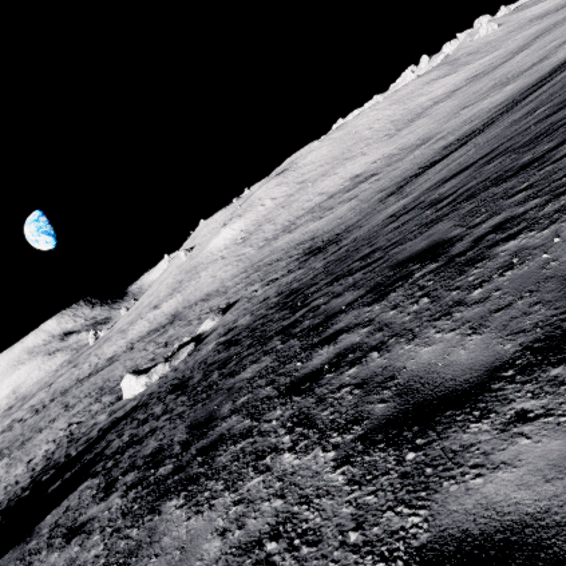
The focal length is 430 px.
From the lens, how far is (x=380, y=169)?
45359 millimetres

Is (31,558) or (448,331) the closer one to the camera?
(448,331)

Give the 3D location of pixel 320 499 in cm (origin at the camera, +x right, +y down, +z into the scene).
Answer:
(22, 127, 261)

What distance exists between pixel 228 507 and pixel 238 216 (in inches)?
2884

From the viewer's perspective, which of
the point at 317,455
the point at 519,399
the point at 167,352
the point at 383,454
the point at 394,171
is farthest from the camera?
the point at 394,171

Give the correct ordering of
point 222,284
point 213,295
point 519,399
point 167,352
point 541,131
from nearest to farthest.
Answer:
1. point 519,399
2. point 541,131
3. point 167,352
4. point 213,295
5. point 222,284

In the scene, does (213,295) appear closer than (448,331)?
No

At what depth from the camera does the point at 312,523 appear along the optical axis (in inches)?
97.0

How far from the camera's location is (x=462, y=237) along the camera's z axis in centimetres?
560

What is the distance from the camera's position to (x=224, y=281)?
49.9m

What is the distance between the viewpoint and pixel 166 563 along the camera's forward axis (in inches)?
126

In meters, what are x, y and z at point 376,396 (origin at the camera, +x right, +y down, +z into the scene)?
(0.70, 0.85, 3.27)

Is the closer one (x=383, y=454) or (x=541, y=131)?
(x=383, y=454)

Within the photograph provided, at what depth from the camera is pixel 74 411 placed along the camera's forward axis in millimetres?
36259

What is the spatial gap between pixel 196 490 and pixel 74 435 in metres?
25.7

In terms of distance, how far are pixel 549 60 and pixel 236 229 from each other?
49.1 m

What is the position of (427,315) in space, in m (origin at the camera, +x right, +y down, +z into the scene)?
(1.34, 0.29, 4.01)

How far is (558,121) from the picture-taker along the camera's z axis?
853cm

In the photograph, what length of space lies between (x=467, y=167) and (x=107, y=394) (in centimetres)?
3004

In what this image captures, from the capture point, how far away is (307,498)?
272cm

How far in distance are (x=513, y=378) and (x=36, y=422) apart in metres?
55.3

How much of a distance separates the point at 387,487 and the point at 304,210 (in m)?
53.7

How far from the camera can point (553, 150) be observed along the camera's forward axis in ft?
21.2
